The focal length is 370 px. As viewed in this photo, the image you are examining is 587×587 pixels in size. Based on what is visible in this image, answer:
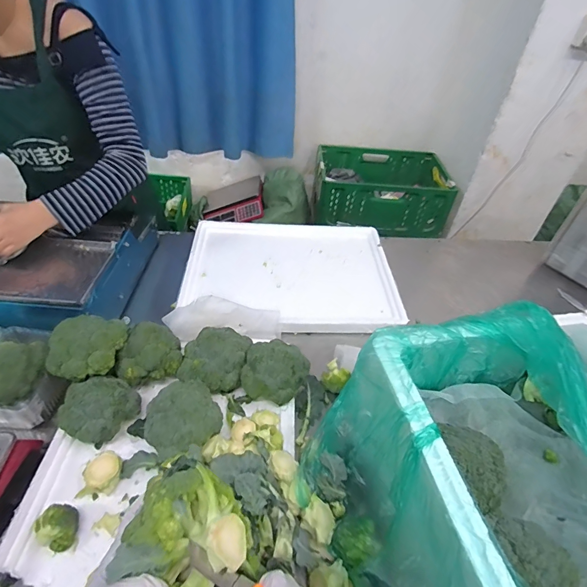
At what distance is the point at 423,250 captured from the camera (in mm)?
1187

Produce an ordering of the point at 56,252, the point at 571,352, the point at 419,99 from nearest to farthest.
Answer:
the point at 571,352
the point at 56,252
the point at 419,99

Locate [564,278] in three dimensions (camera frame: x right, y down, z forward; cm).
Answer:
(82.3, -4.7, 113.4)

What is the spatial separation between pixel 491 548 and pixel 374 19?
1771mm

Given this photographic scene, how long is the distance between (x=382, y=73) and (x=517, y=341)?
147.5 cm

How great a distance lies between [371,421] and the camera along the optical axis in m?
0.559

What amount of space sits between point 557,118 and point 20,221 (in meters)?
1.798

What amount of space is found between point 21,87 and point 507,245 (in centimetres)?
138.4

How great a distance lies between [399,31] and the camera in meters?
1.519

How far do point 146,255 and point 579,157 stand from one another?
1672 millimetres

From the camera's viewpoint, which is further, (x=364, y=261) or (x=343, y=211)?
(x=343, y=211)

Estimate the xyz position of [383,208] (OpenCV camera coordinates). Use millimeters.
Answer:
(390, -367, 1620)

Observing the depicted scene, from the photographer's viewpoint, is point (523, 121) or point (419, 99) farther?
point (419, 99)

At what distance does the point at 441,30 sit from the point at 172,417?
171.8cm

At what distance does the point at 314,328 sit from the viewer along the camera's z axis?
35.14 inches

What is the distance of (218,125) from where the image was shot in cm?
164.4

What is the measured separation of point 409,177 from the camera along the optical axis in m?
1.908

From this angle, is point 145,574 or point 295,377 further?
point 295,377

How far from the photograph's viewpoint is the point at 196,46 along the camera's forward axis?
1.464 meters

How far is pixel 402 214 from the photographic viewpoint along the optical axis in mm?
1634

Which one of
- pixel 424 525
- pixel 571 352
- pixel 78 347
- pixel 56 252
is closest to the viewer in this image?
pixel 424 525

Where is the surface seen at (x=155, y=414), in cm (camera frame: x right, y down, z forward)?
(-22.4, 19.8, 60.9)

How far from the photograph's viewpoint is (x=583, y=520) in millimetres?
528
